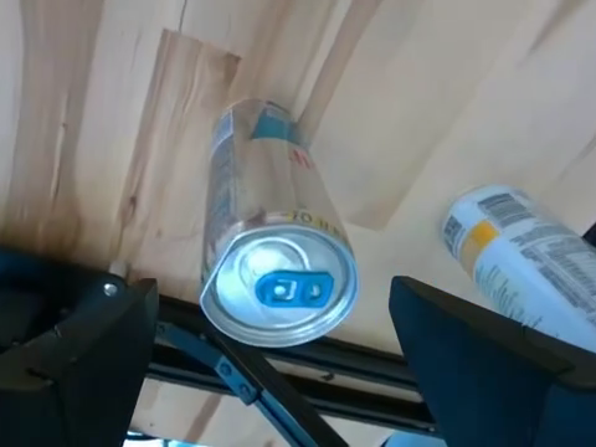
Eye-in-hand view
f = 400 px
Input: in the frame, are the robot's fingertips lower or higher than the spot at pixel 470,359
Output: Higher
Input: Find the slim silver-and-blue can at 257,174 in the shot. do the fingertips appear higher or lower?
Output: Lower
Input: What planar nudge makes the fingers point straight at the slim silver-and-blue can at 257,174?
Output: Left by 4mm; up by 24mm
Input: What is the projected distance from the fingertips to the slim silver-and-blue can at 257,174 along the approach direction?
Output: 46mm
